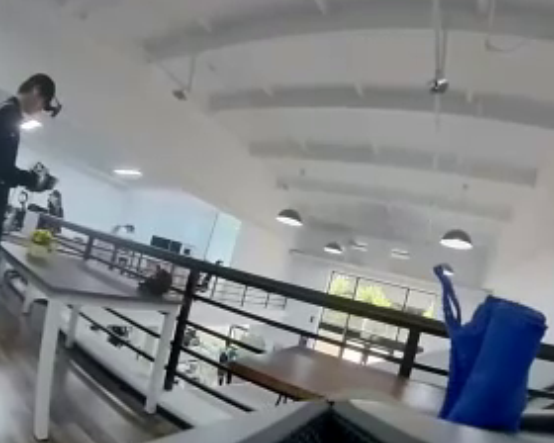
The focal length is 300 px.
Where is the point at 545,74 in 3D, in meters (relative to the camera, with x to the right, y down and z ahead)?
(2.784, -1.709, 2.348)

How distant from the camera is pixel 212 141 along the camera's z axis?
5854mm

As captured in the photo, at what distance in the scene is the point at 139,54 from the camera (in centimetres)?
419.9

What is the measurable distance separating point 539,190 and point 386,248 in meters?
3.150

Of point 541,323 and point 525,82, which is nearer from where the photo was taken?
point 541,323

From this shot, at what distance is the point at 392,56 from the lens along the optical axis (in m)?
3.153

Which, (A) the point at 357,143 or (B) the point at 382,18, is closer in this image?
(B) the point at 382,18

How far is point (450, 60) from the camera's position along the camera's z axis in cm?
284.1

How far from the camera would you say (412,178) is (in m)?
5.333

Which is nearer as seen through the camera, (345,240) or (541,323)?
(541,323)

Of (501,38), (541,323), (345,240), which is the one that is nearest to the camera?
(541,323)

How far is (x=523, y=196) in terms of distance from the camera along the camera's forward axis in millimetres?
4347

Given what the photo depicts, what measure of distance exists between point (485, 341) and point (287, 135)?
5796mm

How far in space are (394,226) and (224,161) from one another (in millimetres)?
3762

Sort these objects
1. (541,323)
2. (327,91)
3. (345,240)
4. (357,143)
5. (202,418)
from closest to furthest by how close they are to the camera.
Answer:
1. (541,323)
2. (202,418)
3. (327,91)
4. (357,143)
5. (345,240)

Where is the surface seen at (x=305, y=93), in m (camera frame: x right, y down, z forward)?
(0.400, -1.944, 4.429)

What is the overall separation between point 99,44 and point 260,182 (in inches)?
153.48

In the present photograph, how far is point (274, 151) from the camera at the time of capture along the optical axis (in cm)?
609.8

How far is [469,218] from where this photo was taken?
540.1cm

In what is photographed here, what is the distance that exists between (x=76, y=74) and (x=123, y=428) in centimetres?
436.8

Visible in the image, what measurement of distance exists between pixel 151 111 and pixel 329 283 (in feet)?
15.185

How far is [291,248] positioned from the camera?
6.193 meters

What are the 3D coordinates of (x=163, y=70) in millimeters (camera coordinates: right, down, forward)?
(-1680, -2212, 4173)
